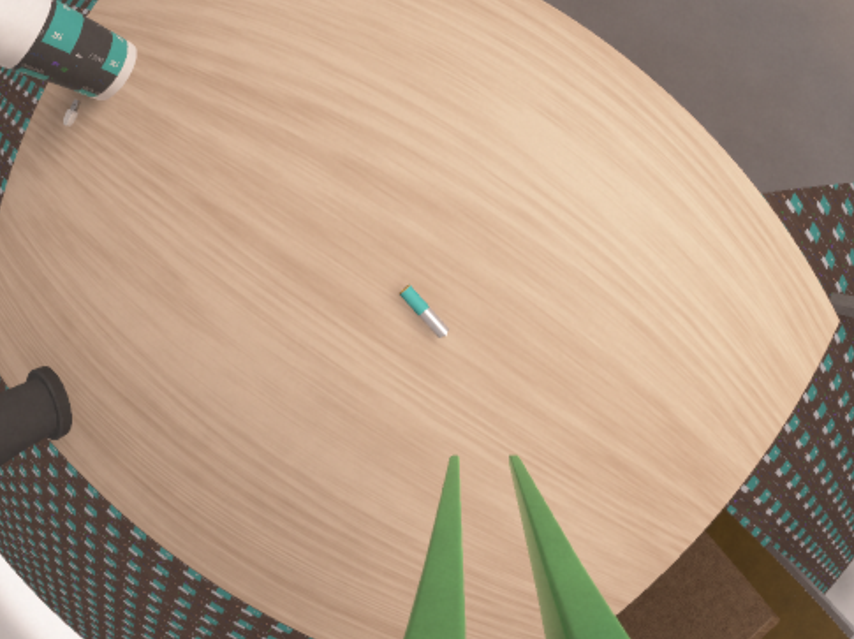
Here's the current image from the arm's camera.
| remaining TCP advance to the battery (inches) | 6.0 |
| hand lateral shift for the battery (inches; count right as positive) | -1.2 |
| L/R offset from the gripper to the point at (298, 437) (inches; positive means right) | -5.5 |
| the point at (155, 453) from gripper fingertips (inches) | 14.3 |
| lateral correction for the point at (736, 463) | right |
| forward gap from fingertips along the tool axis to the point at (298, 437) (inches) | 6.2 |
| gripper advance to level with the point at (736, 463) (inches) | 6.6 |
